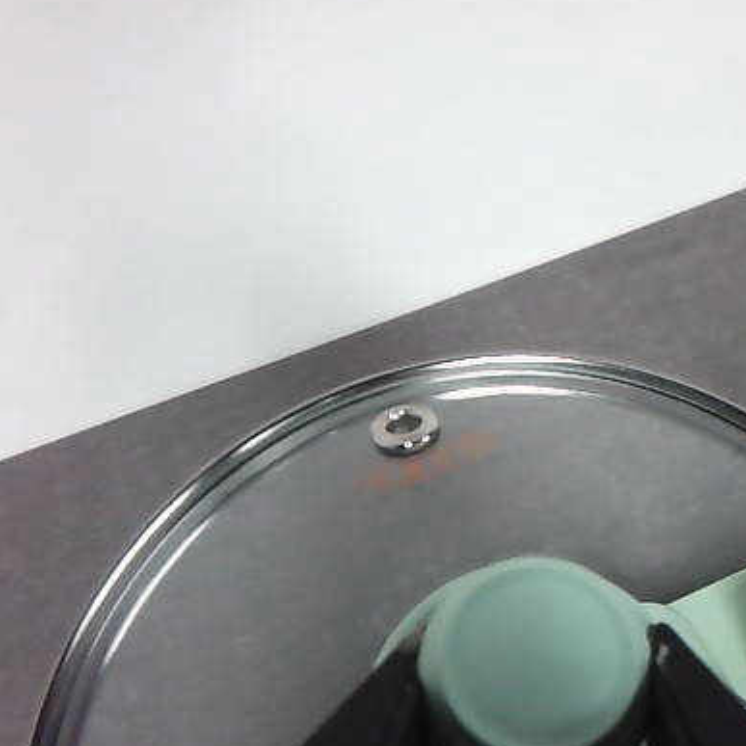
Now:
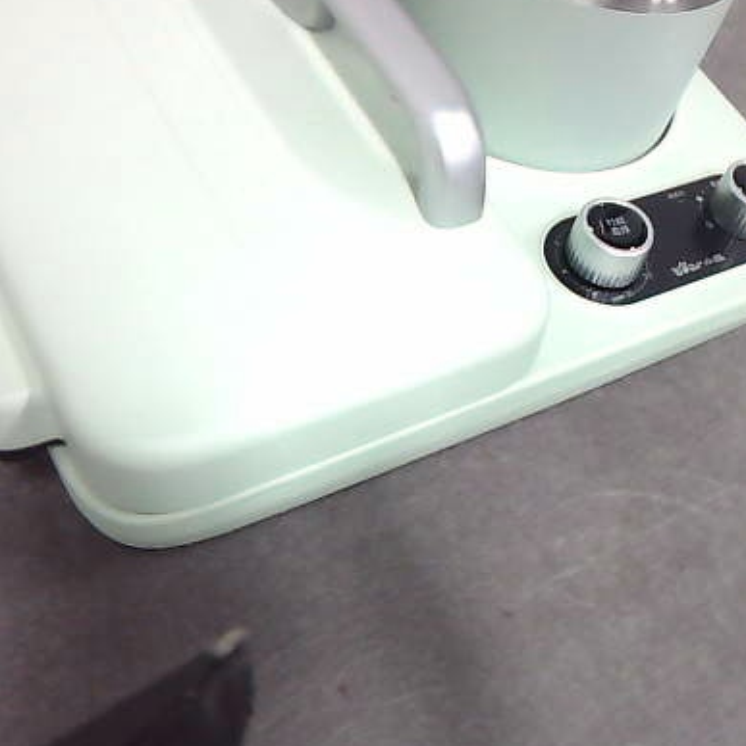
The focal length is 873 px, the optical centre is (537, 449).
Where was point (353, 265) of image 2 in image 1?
out of view
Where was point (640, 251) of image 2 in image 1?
out of view
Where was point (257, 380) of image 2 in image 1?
out of view
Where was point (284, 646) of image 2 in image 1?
out of view
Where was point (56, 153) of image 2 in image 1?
out of view
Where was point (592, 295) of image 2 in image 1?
out of view
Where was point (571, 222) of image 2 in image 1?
out of view
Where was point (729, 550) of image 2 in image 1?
out of view
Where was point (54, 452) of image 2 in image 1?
out of view
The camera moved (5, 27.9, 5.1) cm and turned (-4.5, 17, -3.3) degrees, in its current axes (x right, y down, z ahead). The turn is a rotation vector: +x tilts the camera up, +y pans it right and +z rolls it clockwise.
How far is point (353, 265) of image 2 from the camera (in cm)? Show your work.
Match in image 1: out of view, so can't triangulate
Depth by eye ≈ 29.5 cm
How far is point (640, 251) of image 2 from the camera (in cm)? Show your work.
Match in image 1: out of view, so can't triangulate
Depth by eye ≈ 35.2 cm
